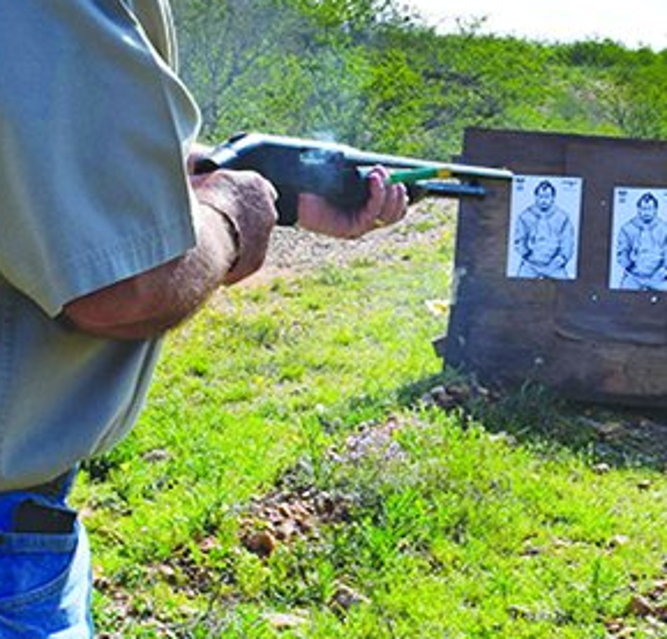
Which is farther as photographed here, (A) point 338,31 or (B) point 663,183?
(A) point 338,31

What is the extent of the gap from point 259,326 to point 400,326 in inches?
33.1

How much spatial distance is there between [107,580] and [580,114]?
2165 centimetres

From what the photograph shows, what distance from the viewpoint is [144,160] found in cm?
171

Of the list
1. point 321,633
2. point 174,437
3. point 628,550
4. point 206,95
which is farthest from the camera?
point 206,95

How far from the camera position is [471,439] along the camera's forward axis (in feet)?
21.8

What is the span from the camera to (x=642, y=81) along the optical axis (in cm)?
2747

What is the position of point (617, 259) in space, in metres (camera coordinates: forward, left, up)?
(7.83, -1.42, 0.30)

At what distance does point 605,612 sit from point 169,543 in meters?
1.46

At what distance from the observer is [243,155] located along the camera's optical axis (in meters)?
2.52

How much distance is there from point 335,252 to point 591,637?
26.7 ft

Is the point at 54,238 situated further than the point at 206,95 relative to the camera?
No

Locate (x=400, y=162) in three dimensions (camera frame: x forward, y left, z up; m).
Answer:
(2.83, -0.12, 0.28)

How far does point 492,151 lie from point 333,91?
35.3 ft

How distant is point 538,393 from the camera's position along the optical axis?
748 cm

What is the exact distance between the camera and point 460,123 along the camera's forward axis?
73.7ft

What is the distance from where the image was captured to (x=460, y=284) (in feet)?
25.7

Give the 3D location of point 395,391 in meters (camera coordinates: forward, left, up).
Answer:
(7.43, -0.30, -0.34)

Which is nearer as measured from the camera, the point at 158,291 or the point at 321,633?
the point at 158,291

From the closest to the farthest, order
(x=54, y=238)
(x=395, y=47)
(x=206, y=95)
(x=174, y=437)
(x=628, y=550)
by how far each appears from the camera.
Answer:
(x=54, y=238), (x=628, y=550), (x=174, y=437), (x=206, y=95), (x=395, y=47)

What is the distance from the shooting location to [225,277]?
6.57ft

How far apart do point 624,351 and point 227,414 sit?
1965 millimetres

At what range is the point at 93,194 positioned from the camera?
5.52ft
